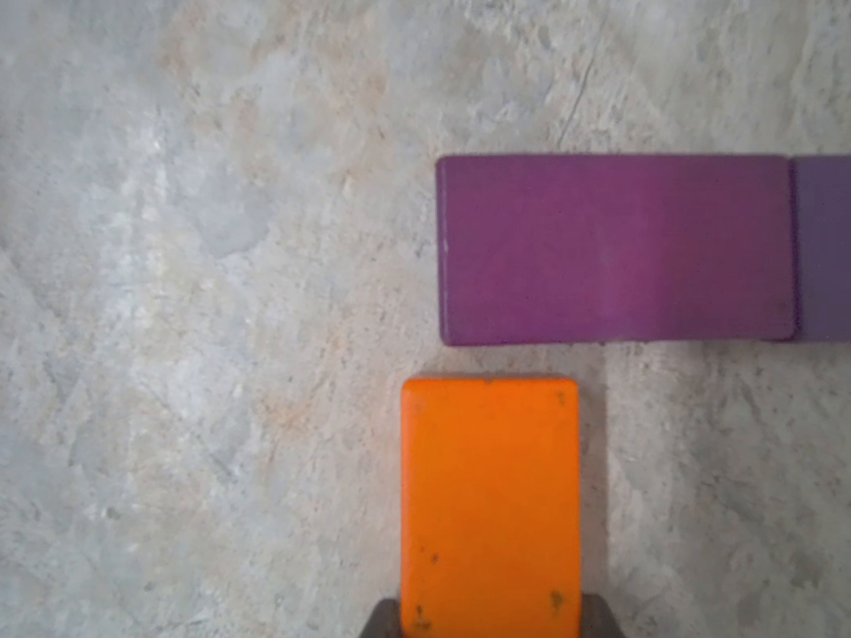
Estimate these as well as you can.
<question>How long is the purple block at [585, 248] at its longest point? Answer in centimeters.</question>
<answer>Approx. 6.1 centimeters.</answer>
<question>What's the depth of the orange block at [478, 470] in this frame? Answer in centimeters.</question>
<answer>Approx. 8.6 centimeters.</answer>
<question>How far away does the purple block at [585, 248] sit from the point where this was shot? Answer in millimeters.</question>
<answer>Approx. 91 millimeters.</answer>
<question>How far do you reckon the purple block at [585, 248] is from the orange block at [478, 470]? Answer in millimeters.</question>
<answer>Approx. 39 millimeters.</answer>
